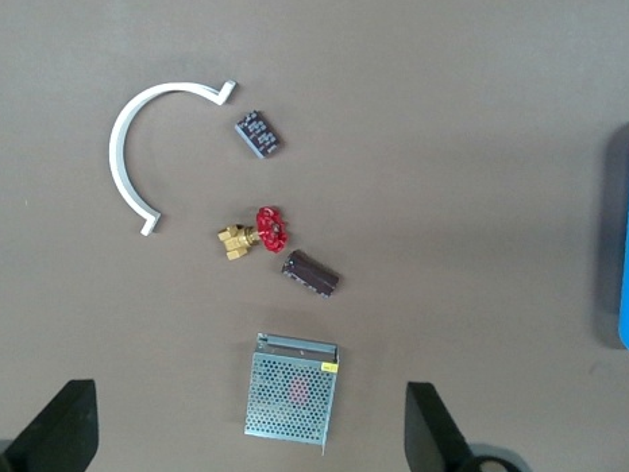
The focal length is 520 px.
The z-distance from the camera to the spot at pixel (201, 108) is 575 mm.
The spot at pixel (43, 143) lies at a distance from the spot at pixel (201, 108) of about 193 mm.
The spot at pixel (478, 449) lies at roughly 677 mm from the camera.
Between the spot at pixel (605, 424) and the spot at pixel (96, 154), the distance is 693 mm.
